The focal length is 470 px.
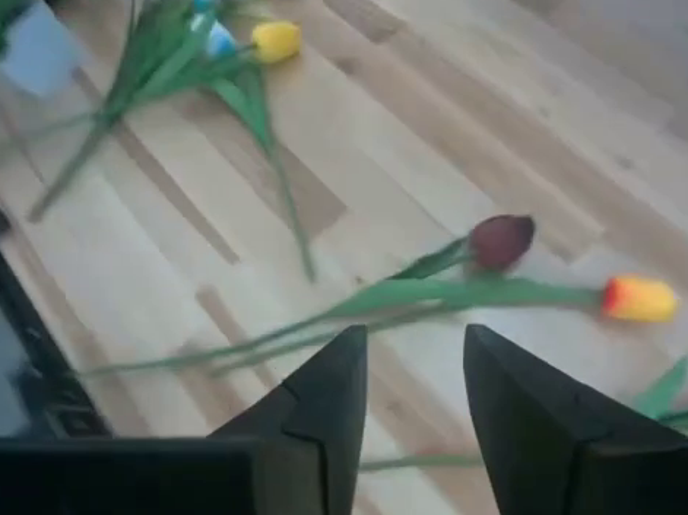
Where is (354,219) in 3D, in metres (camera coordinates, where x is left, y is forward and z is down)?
(-0.009, 0.374, -0.030)

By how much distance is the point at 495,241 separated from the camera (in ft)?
1.03

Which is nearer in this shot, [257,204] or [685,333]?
[685,333]

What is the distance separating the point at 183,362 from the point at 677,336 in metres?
0.35

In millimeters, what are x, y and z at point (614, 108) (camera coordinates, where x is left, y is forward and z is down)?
(-228, 386, -126)

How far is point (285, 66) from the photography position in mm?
444

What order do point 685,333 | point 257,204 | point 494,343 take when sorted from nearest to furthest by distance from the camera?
point 494,343
point 685,333
point 257,204

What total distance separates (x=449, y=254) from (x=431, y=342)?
0.07 meters

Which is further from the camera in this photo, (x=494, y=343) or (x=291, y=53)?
(x=291, y=53)

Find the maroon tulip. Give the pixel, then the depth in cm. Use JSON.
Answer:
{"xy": [503, 241], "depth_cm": 31.2}

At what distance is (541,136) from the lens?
384 millimetres

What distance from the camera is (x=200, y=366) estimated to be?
34.3cm

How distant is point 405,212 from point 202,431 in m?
0.22

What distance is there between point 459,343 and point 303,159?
7.77 inches

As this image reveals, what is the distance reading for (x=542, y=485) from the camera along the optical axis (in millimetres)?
65

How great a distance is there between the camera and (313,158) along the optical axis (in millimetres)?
401

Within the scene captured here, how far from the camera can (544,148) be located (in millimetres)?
379

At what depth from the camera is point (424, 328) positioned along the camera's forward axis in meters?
0.33
